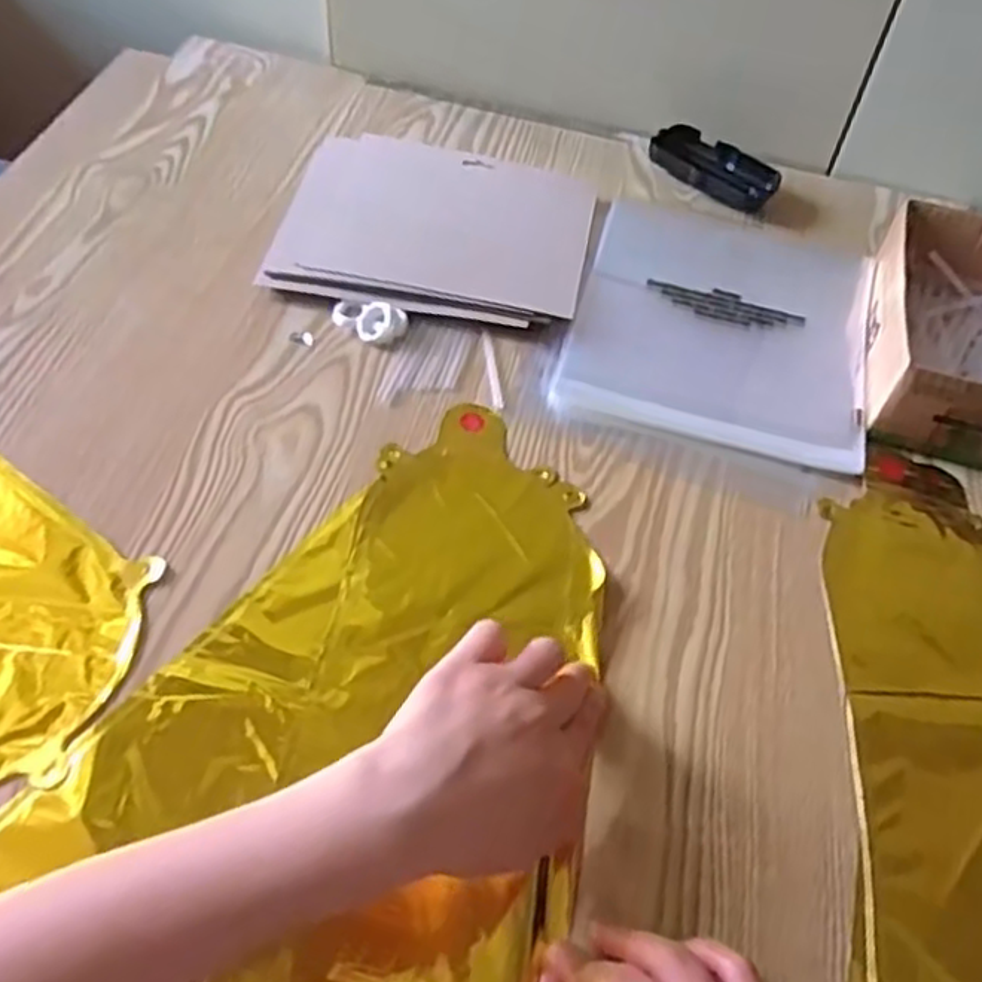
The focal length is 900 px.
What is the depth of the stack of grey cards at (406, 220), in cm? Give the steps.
Edges: (287, 209), (585, 258)
Physical size ≈ 22.5 cm
Apparent size = sqrt((585 - 287)^2 + (258 - 209)^2) = 302 px
Depth = focal length * physical size / apparent size = 900 * 22.5 / 302 = 67.1 cm
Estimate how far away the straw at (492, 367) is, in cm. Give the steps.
Edges: (487, 330), (497, 413)
Physical size ≈ 5.5 cm
Apparent size = sqrt((497 - 487)^2 + (413 - 330)^2) = 84 px
Depth = focal length * physical size / apparent size = 900 * 5.5 / 84 = 58.9 cm
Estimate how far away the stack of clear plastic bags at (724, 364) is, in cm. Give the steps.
Edges: (558, 357), (865, 437)
Physical size ≈ 22.6 cm
Apparent size = sqrt((865 - 558)^2 + (437 - 357)^2) = 317 px
Depth = focal length * physical size / apparent size = 900 * 22.6 / 317 = 64.2 cm
